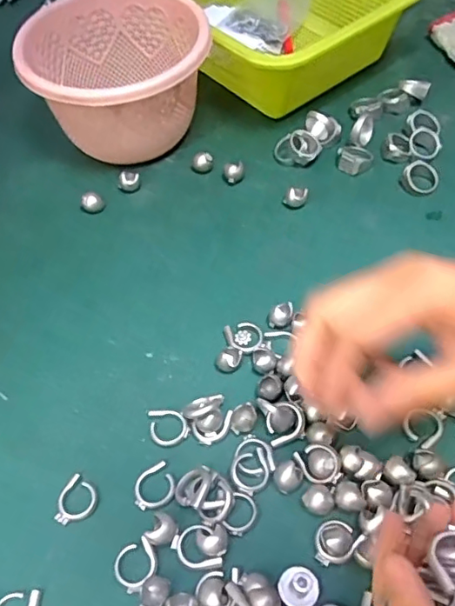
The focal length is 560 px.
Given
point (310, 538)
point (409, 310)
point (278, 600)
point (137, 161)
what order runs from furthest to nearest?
point (137, 161), point (310, 538), point (278, 600), point (409, 310)

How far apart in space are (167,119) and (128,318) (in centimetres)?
17.0

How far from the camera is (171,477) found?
31.6 cm

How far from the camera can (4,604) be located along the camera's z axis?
0.279 meters

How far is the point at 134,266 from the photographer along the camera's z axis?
1.377 ft

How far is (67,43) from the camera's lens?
1.644 ft

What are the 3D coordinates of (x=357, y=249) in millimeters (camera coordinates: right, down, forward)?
(95, -39, 416)

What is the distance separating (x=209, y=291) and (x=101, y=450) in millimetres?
136

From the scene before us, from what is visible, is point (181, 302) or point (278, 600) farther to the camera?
point (181, 302)

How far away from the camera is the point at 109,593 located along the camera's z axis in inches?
11.02

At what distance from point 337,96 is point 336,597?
429 millimetres

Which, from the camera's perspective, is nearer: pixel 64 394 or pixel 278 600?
pixel 278 600

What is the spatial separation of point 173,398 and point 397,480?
14.2 cm

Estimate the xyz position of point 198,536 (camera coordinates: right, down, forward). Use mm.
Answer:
(-15, 126, 289)

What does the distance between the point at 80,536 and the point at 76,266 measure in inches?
7.89

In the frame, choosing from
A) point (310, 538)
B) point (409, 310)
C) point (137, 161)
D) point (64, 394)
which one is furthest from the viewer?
point (137, 161)

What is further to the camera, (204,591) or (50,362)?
(50,362)

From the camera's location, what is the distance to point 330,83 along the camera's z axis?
551 millimetres

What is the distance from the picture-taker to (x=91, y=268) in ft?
1.374

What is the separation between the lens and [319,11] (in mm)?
597

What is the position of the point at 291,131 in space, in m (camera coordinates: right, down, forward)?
(0.054, -0.145, 0.491)

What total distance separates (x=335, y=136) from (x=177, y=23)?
0.163 m

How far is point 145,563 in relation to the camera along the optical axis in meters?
0.288
